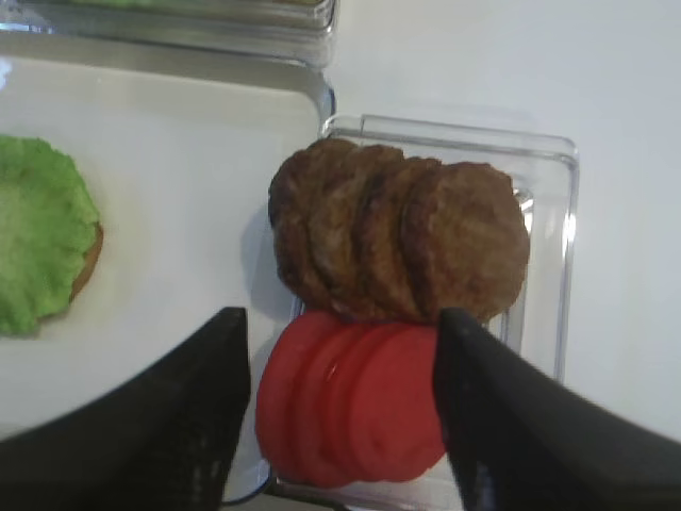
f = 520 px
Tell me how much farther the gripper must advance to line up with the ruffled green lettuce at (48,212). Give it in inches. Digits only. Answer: 7.1
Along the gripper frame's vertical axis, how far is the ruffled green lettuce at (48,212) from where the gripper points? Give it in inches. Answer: 1.1 down
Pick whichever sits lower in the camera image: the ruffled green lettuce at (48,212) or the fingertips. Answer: the fingertips
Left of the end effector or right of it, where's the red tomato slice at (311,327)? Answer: left
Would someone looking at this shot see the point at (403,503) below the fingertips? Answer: yes
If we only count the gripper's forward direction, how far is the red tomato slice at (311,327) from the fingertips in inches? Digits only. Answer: 4.6
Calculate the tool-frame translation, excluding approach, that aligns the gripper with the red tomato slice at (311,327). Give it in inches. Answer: 0.6 left; 2.6 down
